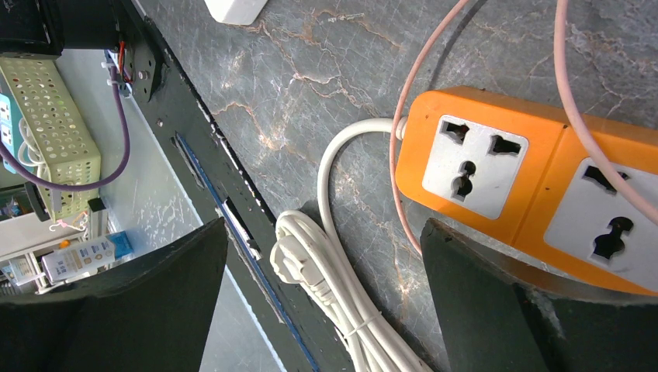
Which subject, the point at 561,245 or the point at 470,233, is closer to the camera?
the point at 561,245

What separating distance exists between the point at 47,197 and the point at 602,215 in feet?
2.835

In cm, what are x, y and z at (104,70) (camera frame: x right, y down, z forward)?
(-32.5, -17.0, 48.4)

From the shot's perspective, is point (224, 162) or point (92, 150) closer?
point (224, 162)

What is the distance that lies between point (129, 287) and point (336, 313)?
170 mm

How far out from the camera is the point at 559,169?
110 mm

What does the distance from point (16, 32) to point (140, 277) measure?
1.172 feet

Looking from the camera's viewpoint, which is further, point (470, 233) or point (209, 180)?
point (209, 180)

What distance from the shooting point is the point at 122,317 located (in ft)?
0.237

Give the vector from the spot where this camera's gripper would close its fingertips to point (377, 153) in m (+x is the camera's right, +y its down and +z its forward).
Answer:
(0.031, -0.037, 0.047)

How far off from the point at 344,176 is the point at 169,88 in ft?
0.802

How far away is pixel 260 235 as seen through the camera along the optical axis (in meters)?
0.312

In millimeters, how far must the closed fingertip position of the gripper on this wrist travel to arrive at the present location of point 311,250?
78

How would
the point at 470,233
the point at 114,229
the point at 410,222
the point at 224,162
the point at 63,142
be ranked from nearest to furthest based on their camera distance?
the point at 470,233
the point at 410,222
the point at 224,162
the point at 63,142
the point at 114,229

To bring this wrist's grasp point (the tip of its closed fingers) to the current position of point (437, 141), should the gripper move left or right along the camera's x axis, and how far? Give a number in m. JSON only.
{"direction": "right", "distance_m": 0.046}

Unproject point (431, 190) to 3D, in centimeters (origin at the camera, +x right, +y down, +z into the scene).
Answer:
(4.5, 0.1, 14.4)

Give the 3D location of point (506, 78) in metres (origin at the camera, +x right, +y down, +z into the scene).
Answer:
(0.076, -0.046, 0.141)

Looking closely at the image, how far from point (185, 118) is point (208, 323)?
27.6 centimetres

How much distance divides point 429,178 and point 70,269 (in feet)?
2.153

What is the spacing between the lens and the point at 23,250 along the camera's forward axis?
9.305 ft

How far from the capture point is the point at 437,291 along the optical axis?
12.8cm

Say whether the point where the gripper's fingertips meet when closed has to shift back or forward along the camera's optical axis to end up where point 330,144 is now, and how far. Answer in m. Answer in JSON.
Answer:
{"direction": "forward", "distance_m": 0.061}

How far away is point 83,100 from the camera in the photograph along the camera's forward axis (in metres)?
0.604

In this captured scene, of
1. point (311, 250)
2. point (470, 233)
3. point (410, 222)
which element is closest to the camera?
point (470, 233)

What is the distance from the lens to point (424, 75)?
6.47 inches

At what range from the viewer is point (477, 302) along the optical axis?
0.306 ft

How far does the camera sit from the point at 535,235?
12.0cm
